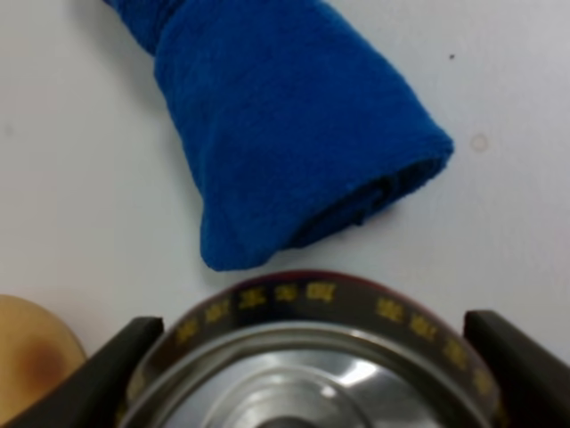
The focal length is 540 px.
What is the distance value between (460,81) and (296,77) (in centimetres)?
5.8

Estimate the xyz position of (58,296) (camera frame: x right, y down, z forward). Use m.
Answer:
(-0.083, 0.032, 0.202)

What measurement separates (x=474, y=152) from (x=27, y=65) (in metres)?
0.162

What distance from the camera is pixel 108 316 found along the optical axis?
197 millimetres

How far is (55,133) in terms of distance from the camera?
0.201 meters

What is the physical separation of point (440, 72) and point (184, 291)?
0.111m

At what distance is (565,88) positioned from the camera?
15.7 centimetres

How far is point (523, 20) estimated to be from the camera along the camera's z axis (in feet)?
0.528

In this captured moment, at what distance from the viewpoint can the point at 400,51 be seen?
172 millimetres

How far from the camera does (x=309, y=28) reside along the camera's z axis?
0.453 feet

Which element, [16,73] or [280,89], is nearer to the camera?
[280,89]

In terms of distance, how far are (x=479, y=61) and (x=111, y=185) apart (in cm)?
12.9

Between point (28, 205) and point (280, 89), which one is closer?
point (280, 89)

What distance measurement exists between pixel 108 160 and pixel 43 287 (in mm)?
54

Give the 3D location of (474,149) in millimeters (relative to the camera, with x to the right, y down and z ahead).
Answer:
(57, -18, 164)

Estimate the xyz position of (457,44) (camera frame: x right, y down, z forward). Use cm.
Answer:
(5.3, -5.0, 16.5)

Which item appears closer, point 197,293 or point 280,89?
point 280,89

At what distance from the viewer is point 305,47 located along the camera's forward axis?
0.138 meters

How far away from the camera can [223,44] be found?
0.146 meters

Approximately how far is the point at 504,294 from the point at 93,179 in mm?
143

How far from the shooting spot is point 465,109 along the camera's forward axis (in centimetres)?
16.5
